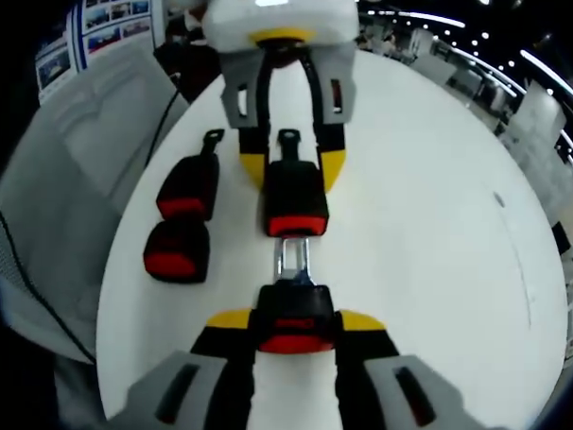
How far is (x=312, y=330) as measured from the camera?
10.5cm

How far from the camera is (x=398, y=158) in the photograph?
0.239 metres

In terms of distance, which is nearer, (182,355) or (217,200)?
(182,355)

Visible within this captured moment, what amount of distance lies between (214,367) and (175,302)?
0.332 ft

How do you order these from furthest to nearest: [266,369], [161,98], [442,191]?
[161,98] > [442,191] > [266,369]

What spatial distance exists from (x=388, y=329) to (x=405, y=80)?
0.896 meters

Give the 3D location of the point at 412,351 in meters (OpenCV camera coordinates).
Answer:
(0.102, 0.108, 0.109)

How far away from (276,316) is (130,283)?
5.42 inches

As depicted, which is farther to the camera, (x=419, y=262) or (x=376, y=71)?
(x=376, y=71)

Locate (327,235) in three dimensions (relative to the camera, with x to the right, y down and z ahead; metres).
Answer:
(0.035, 0.018, 0.167)

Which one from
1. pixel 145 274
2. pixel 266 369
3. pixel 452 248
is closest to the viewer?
pixel 266 369

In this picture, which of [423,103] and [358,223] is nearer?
[358,223]

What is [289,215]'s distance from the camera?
146mm

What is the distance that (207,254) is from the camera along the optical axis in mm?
146

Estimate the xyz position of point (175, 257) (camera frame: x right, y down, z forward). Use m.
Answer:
(-0.077, 0.029, 0.121)

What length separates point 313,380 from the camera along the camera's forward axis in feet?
0.335

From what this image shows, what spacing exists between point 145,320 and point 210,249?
0.286 feet

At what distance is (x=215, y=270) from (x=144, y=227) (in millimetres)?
95

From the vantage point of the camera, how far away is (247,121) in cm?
13.5

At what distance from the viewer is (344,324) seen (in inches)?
3.42

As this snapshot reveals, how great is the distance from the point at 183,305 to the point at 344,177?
19.8 centimetres

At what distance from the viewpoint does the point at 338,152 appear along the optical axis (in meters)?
0.149

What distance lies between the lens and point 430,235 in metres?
0.170
